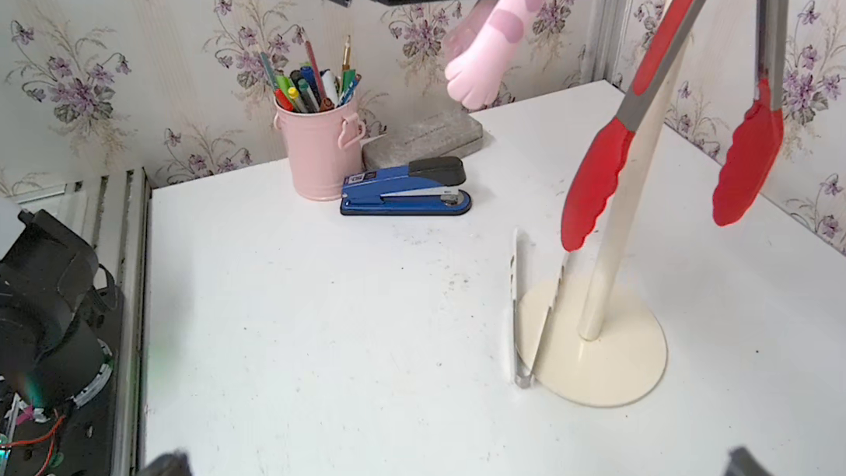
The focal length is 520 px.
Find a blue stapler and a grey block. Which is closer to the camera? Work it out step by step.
Blue stapler: at (417, 188), depth ≈ 61.8 cm
Grey block: at (449, 134), depth ≈ 70.7 cm
Comparison: 61.8 < 70.7
Closer to the camera: blue stapler
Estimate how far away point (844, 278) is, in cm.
55.2
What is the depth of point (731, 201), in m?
0.364
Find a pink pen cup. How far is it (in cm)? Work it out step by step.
Pixel: (324, 137)
Edges: (318, 112), (330, 200)
Span in pixels = √((330 − 318)² + (200 − 112)²) = 89 px
Physical span ≈ 10.7 cm
Distance from the camera = focal length × physical span ÷ span in pixels = 520 × 10.7 ÷ 89 = 62.5 cm
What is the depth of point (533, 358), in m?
0.476
